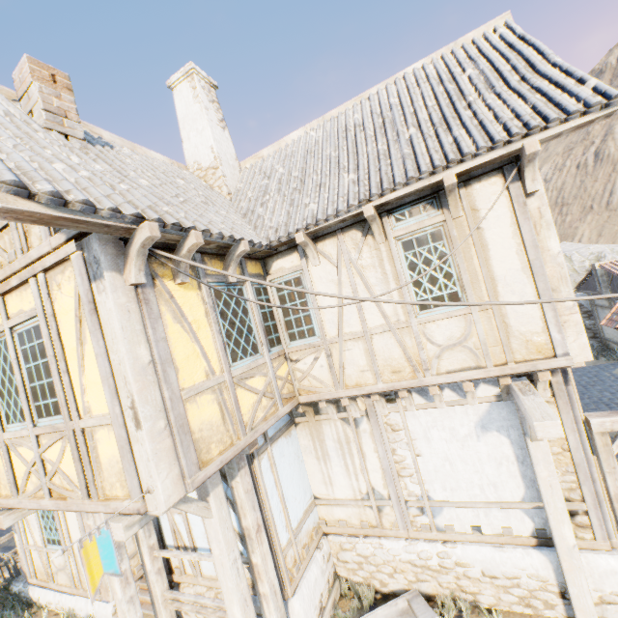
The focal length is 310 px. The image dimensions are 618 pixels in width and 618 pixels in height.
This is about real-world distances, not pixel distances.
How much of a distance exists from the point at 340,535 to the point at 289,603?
5.11 feet

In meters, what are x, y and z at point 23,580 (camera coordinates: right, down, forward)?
(-8.11, 7.72, 8.78)

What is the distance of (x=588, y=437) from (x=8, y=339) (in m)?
8.36

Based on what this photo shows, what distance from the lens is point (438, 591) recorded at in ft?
18.3

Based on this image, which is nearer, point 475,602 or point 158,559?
point 475,602

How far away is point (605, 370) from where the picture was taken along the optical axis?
13.4 m

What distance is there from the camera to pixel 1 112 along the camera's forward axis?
392 centimetres

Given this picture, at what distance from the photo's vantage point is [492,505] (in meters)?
5.25

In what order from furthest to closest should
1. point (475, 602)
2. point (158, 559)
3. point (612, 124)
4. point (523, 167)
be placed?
point (612, 124) → point (158, 559) → point (475, 602) → point (523, 167)

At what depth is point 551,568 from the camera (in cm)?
482

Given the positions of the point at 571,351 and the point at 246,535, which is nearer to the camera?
the point at 571,351

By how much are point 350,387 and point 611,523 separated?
432 cm

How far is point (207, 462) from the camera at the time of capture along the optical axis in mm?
3773

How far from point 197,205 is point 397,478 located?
6.16 m

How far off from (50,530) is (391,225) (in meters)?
11.1

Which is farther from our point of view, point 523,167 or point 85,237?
point 523,167

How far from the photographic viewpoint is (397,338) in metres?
5.08

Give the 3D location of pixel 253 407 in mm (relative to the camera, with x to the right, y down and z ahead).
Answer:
(-857, 1528, 4770)

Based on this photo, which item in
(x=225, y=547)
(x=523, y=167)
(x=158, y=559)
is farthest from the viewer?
(x=158, y=559)

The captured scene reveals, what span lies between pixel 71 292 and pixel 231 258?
2069 mm

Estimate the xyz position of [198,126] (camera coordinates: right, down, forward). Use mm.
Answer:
(-2745, -4519, 7672)

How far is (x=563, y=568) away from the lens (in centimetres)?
452

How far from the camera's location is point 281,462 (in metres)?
6.02
